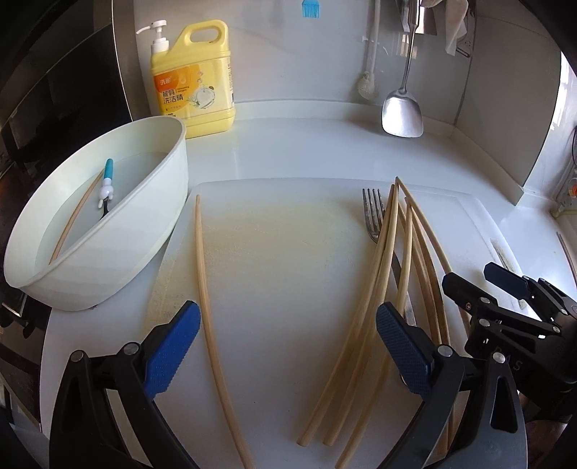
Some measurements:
If I'm looking through this camera, how far away is the surface at (400, 136)? In camera coordinates, the surface at (400, 136) has a depth of 37.1cm.
If I'm looking through this camera, how far away is the surface at (229, 278)? In camera coordinates, the surface at (229, 278) has a depth of 15.8cm.
If I'm looking through this camera, how far away is the surface at (412, 136)? In camera coordinates, the surface at (412, 136) has a depth of 35.6cm.
If I'm looking through this camera, how far away is the surface at (442, 108)? In camera coordinates, the surface at (442, 108) has a depth of 37.5cm.
If I'm looking through this camera, how far away is the surface at (273, 303)? In camera coordinates, the surface at (273, 303) has a depth of 14.6cm.
If I'm looking through this camera, how far away is the surface at (347, 112)? In camera coordinates, the surface at (347, 112) has a depth of 39.8cm.
Tell me the distance from the viewpoint to the surface at (432, 239). By my estimate, the surface at (432, 239) is 16.7cm from the camera.
What distance is there between the surface at (442, 108) and the surface at (273, 303)? The straight-line distance between the surface at (442, 108) and the surface at (273, 303) is 58.7cm.
